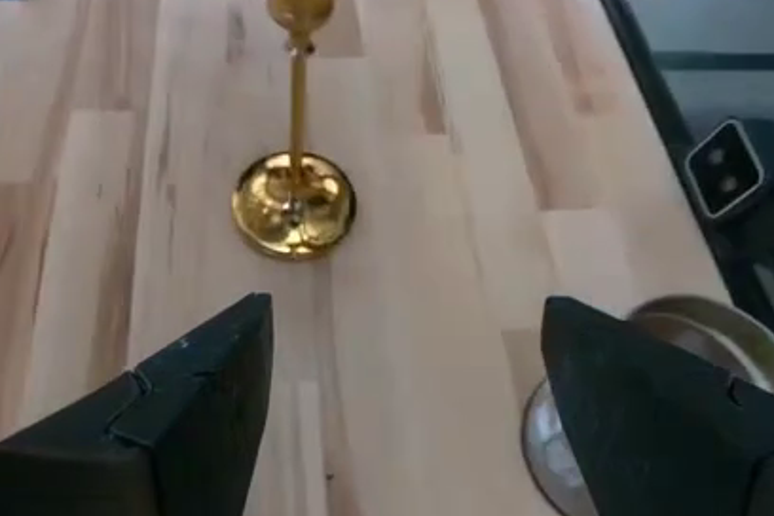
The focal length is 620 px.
How far across, left or right, is the gold holder seen at (293,200) from the jaws?
1.7 inches to the left
From the fingertips, how far forward (along the gripper axis) is the gold holder seen at (293,200)?
around 8.3 inches
